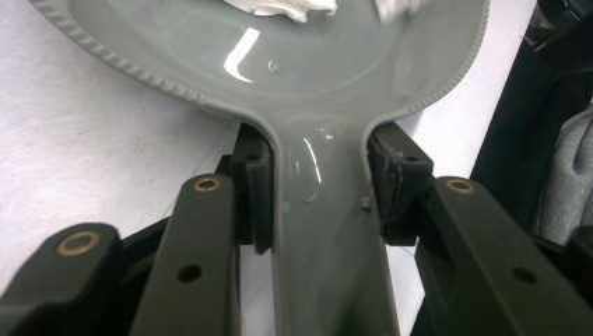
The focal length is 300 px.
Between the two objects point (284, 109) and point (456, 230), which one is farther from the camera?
point (284, 109)

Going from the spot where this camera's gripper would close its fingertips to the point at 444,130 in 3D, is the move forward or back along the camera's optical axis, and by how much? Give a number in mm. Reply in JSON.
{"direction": "forward", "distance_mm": 38}

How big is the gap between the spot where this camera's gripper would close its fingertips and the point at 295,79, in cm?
3.1

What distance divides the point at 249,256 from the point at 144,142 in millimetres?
53

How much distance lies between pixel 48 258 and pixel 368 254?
0.07 m

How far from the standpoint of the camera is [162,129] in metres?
0.10

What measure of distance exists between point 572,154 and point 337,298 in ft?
0.93

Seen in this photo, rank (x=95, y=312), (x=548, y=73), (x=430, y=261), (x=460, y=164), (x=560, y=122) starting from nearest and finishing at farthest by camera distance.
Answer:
(x=95, y=312) → (x=430, y=261) → (x=460, y=164) → (x=560, y=122) → (x=548, y=73)

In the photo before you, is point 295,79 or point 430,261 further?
point 295,79

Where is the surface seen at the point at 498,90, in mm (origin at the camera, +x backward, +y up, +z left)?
(-162, 42, -109)

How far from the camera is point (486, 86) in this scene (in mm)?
160

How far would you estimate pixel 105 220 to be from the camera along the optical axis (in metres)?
0.10

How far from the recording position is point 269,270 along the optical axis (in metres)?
0.11

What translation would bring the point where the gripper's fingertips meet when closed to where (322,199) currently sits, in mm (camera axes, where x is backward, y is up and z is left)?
(19, -14, -3)

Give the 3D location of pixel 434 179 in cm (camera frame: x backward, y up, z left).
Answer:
(-8.2, -0.3, -3.7)

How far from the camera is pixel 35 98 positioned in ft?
0.31

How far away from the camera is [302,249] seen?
0.274ft

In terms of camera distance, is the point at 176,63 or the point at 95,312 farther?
the point at 176,63

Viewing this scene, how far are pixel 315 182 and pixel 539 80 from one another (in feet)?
1.21

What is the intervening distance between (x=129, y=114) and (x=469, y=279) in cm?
10.7

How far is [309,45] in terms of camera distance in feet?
0.40

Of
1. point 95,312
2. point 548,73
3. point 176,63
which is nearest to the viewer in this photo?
point 95,312

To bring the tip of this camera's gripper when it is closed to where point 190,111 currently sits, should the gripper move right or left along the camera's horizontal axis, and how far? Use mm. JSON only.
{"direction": "left", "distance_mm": 43}

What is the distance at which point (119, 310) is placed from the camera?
0.06 meters

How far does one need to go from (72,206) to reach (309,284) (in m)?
0.08

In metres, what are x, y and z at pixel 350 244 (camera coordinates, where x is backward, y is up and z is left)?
(-0.084, -0.021, -0.015)

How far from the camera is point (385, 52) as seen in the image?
0.428ft
